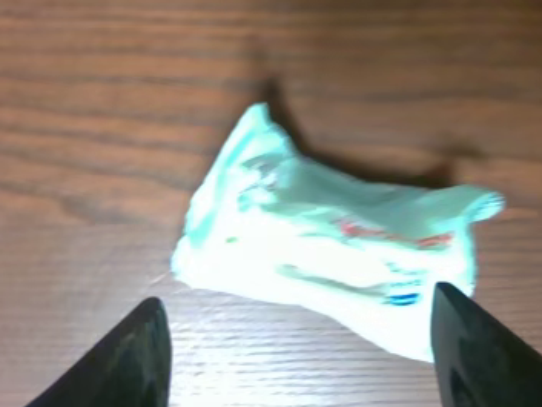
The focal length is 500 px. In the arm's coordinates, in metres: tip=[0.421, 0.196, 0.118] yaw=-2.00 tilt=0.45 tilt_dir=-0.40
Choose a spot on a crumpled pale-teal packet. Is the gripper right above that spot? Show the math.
Crumpled pale-teal packet: at (329, 234)
Where the gripper would land: (291, 254)
Gap right in the picture ≈ 0.014 m
Gap up in the picture ≈ 0.008 m
Picture right, in the arm's axes = (cos(yaw), sin(yaw)) = (cos(-2.00), sin(-2.00)) = (-0.416, -0.909)
Picture up, in the arm's axes = (-sin(yaw), cos(yaw)) = (0.909, -0.416)
Move = gap right × picture right + gap up × picture up = 0.014 × (-0.416, -0.909) + 0.008 × (0.909, -0.416) = (0.001, -0.016) m
Goal = tip + move = (0.421, 0.196) + (0.001, -0.016) = (0.422, 0.180) m
Distance to move = √(0.001² + (-0.016)²) = 0.016 m
Lined up (within 0.02 m)? 0.016 < 0.02, so yes
